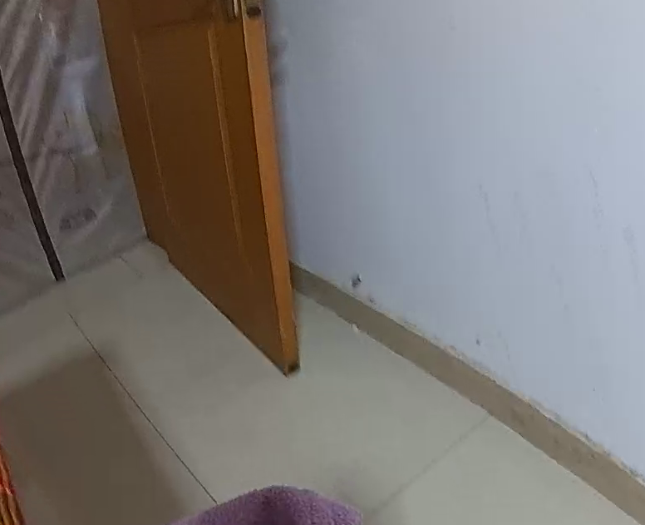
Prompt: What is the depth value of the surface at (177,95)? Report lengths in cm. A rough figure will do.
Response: I'd estimate 118 cm.

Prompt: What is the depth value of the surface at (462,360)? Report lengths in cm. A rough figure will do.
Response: I'd estimate 110 cm.

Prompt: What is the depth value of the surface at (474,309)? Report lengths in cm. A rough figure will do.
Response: I'd estimate 105 cm.

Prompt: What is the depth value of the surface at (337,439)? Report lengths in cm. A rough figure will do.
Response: I'd estimate 105 cm.

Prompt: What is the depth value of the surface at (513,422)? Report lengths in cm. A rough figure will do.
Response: I'd estimate 103 cm.

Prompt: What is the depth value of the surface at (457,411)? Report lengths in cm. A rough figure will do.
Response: I'd estimate 110 cm.

